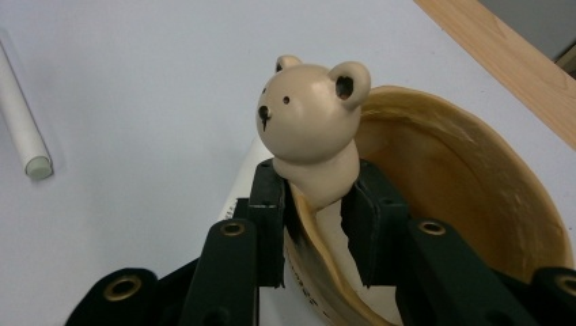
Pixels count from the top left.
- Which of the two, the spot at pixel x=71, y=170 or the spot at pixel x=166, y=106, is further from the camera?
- the spot at pixel x=166, y=106
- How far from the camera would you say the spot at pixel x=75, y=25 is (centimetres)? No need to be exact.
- 23 cm
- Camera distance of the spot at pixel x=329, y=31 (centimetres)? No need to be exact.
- 24 cm
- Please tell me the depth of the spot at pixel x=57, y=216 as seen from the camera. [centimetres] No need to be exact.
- 15 cm
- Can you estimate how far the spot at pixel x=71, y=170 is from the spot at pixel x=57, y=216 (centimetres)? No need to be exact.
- 3 cm
